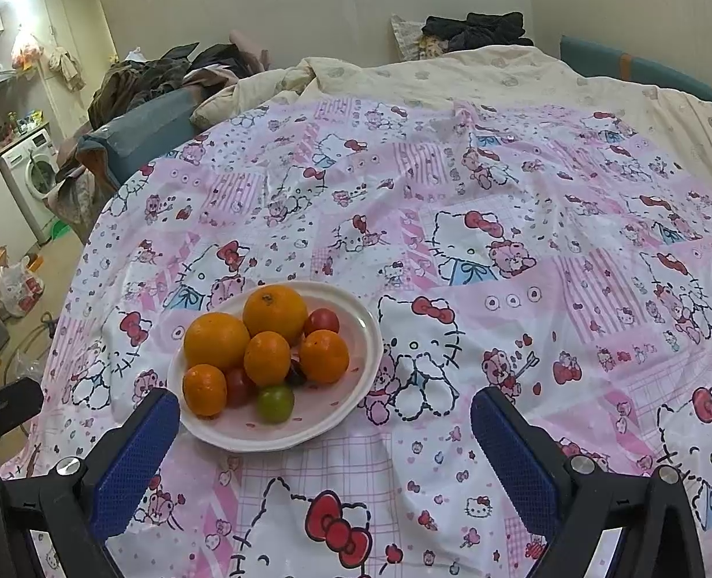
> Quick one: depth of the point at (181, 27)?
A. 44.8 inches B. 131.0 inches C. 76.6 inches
A
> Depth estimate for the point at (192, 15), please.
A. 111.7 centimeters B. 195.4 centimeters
A
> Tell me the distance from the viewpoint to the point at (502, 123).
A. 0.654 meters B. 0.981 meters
A
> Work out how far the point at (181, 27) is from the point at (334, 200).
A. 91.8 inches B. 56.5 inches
B
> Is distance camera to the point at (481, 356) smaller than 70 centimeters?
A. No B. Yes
B
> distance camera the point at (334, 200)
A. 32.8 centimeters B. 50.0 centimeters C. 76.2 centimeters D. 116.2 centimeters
B
